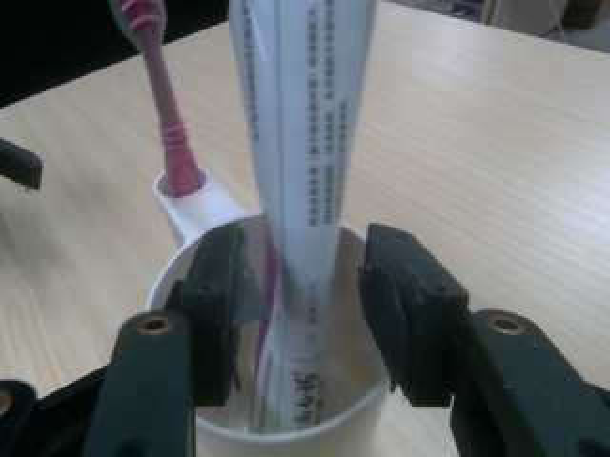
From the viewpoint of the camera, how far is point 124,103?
1.313ft

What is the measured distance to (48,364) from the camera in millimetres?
211

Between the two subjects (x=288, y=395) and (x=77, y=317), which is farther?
(x=77, y=317)

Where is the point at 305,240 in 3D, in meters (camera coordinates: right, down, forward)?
(0.000, 0.003, 0.089)

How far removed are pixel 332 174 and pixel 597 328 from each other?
7.89 inches

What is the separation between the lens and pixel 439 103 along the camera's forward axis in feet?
1.205

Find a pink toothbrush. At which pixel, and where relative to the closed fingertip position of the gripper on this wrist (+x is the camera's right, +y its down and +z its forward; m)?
(166, 105), offset (-0.043, -0.046, 0.018)

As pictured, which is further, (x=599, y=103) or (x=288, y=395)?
(x=599, y=103)

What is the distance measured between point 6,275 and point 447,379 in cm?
28.4

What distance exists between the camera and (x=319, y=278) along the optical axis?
0.092m

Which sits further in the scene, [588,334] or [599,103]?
[599,103]

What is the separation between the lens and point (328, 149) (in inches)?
3.27

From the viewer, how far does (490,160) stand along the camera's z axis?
12.23 inches

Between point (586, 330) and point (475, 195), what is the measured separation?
104 mm

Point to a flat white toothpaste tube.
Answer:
(296, 143)

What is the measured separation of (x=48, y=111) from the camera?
39.9 cm

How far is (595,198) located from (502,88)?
0.145m

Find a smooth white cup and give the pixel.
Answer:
(178, 277)

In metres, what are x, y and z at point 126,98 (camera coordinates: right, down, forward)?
(-0.183, -0.134, 0.408)

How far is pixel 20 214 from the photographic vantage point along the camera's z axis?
29.4cm
